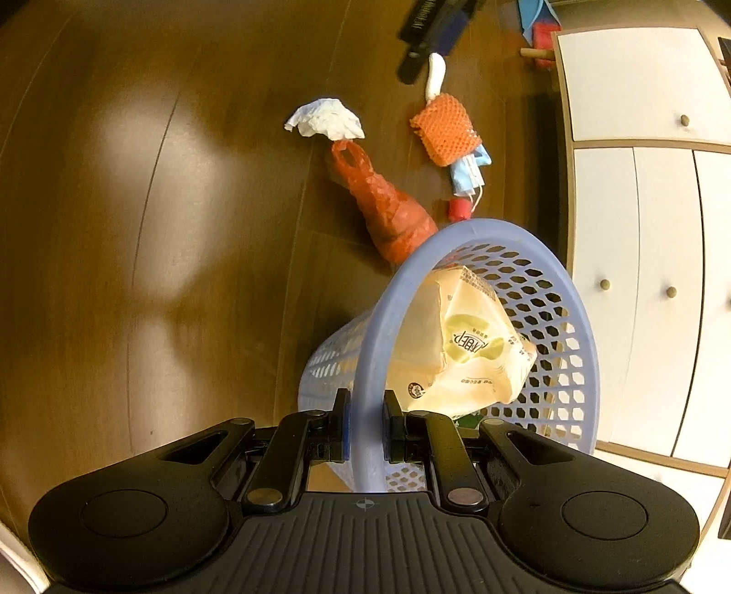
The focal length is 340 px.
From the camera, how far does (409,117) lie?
0.41m

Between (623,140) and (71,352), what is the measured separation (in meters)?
0.93

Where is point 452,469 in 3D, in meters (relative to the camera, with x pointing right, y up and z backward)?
(0.019, -0.032, -0.066)

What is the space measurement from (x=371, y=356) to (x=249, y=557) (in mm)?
95

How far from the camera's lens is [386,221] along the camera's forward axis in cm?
33.7

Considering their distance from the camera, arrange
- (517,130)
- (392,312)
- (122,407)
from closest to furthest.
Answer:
(392,312), (122,407), (517,130)

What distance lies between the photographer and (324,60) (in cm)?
30.4

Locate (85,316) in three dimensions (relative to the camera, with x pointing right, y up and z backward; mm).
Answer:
(-213, 1, -204)

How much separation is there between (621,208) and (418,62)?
0.57 meters

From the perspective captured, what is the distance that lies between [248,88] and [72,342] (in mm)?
268

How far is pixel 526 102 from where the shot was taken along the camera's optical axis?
687 millimetres

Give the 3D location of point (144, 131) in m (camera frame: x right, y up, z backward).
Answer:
(-0.174, 0.149, -0.207)

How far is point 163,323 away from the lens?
0.25m

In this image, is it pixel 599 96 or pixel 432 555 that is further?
pixel 599 96

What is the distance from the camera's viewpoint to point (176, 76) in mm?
210

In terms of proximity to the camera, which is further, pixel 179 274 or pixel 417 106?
pixel 417 106

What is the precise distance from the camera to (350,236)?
37.6 cm

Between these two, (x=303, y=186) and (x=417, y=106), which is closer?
(x=303, y=186)

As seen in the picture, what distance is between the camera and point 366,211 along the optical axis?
341 mm

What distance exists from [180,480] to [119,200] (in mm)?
246

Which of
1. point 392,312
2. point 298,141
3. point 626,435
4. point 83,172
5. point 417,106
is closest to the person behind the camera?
point 392,312

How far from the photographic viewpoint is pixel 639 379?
0.49 meters
